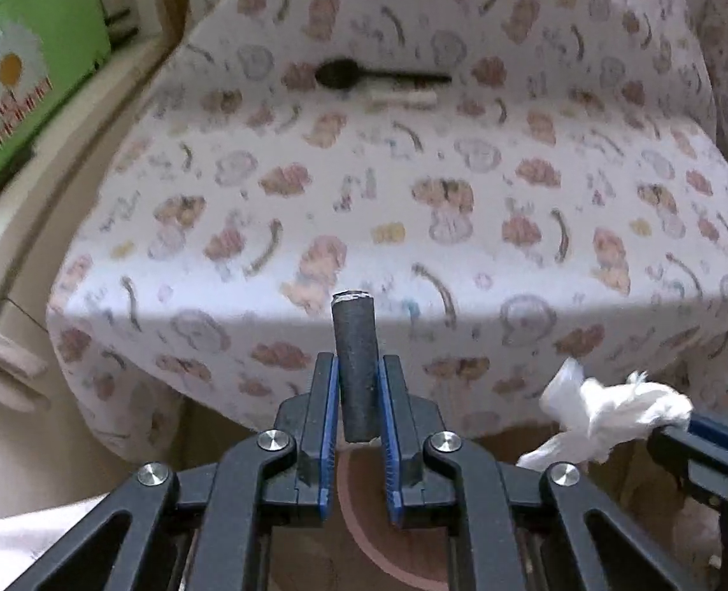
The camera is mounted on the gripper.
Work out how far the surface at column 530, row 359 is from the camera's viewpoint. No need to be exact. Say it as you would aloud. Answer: Twenty-one centimetres
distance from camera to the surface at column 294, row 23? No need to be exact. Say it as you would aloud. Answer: Twenty-five centimetres
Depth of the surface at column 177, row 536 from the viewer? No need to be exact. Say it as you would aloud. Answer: Six centimetres
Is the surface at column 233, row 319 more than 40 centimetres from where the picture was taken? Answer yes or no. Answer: No
